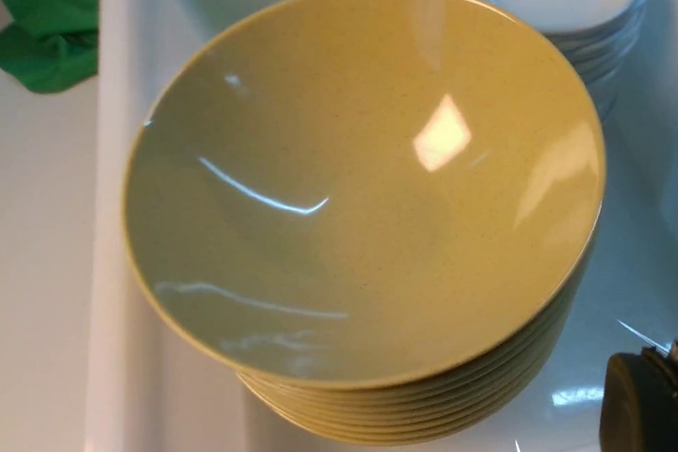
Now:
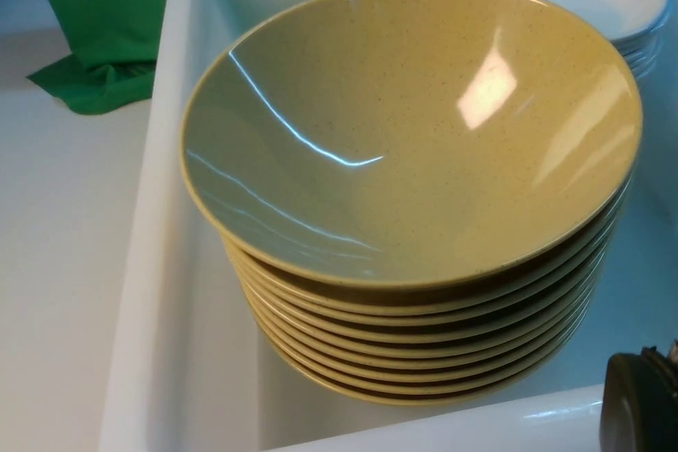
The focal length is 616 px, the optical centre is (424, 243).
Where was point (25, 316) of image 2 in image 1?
[8, 330]
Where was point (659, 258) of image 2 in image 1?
[640, 241]
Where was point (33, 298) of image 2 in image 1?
[13, 309]
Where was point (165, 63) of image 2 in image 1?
[104, 76]
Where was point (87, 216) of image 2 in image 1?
[56, 215]
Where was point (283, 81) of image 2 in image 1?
[227, 113]
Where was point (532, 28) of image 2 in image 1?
[492, 39]
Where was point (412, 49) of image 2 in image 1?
[365, 60]
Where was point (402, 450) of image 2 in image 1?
out of view
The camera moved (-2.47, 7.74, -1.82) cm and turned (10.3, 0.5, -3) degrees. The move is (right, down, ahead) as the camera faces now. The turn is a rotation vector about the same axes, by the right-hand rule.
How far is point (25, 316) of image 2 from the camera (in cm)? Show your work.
Same point in image 1: (8, 330)
Lens distortion: small
Corrected for the turn = (8, 330) rotated by (-10.3, -0.5, 3) degrees = (-24, 424)
Disparity in y = 424 - 316 = 108 px
Pixels from centre = 424 - 243 = 181 px
Depth = (focal length × move down - pixels from centre × move ahead) / disparity = (616 × 7.74 - 181 × (-1.82)) / 108 = (4767.84 - (-329.42)) / 108 = 5097.26 / 108 = 47.2 cm
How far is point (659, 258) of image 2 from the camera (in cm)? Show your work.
Same point in image 1: (640, 241)
Lens distortion: small
Corrected for the turn = (640, 241) rotated by (-10.3, -0.5, 3) degrees = (635, 364)
Disparity in y = 364 - 258 = 106 px
Pixels from centre = 364 - 243 = 121 px
Depth = (focal length × move down - pixels from centre × move ahead) / disparity = (616 × 7.74 - 121 × (-1.82)) / 106 = (4767.84 - (-220.22)) / 106 = 4988.06 / 106 = 47.1 cm
